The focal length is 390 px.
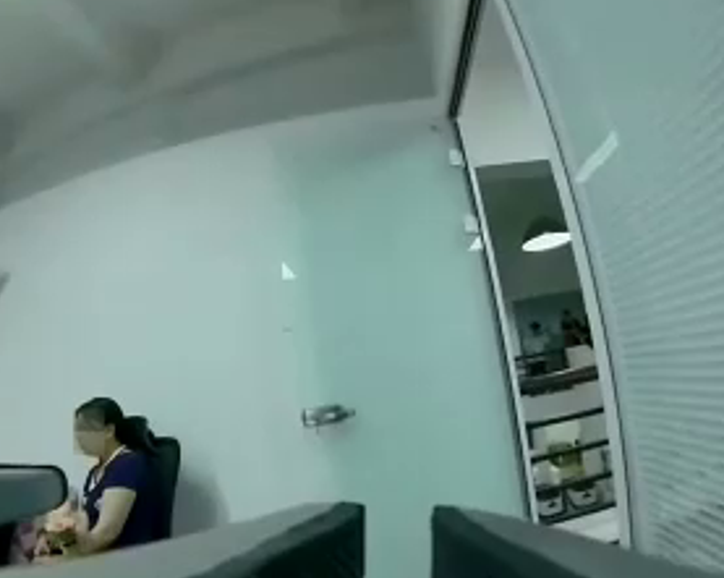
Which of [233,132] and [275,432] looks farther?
[233,132]

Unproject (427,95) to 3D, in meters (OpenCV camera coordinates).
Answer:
(0.349, -1.084, 2.073)

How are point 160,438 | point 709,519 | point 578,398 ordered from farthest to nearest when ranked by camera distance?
point 578,398 > point 160,438 > point 709,519

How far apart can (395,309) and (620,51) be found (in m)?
1.36

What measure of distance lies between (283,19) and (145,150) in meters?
1.22

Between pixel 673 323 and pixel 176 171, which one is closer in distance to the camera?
pixel 673 323

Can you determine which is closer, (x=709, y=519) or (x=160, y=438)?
(x=709, y=519)

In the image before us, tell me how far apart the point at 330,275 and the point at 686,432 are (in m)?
1.53

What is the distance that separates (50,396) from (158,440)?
2.916 ft

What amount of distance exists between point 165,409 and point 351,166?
1526 millimetres

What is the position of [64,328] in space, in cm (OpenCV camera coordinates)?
(-171.3, 20.1, 199.6)

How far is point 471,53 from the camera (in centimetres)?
150.2

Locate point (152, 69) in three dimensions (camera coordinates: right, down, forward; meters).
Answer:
(-1.437, -1.499, 2.388)

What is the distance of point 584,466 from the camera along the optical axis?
186.9 cm

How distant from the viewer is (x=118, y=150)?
7.454 ft

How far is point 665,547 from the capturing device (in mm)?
538

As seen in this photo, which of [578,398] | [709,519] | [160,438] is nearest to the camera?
[709,519]

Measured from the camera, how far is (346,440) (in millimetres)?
1699

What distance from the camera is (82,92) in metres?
2.44

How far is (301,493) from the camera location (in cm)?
168.1

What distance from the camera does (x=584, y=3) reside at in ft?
1.99

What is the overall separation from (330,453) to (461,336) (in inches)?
31.44

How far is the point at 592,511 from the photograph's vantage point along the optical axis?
182.4 centimetres
